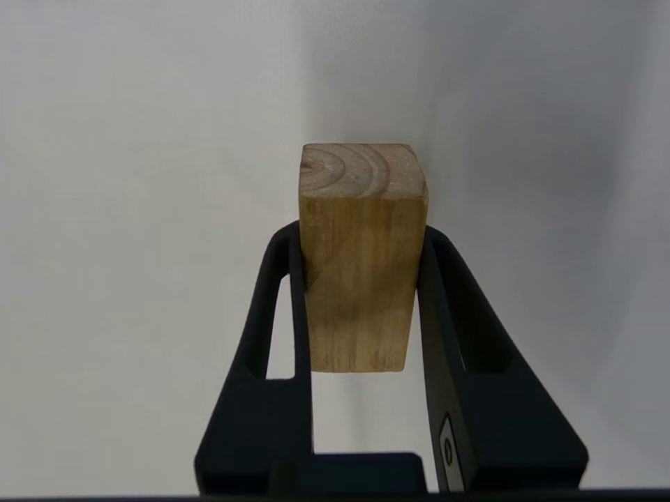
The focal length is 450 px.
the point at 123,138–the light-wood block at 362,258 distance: 11.1 centimetres.
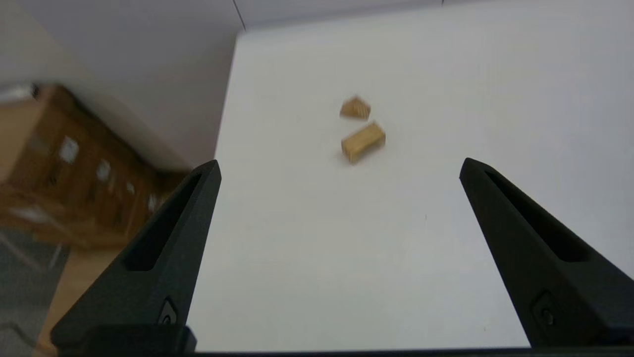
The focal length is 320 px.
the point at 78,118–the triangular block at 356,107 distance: 90.4 centimetres.
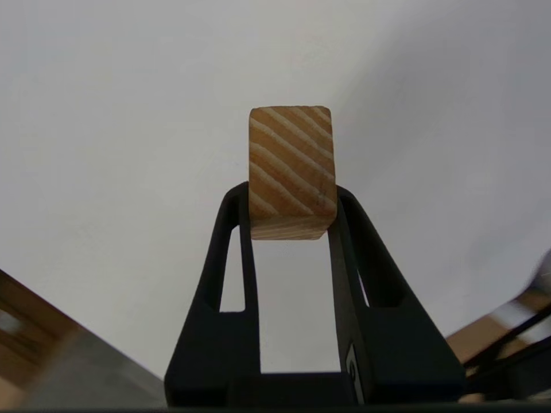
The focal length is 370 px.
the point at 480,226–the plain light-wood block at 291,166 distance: 23.8 centimetres.
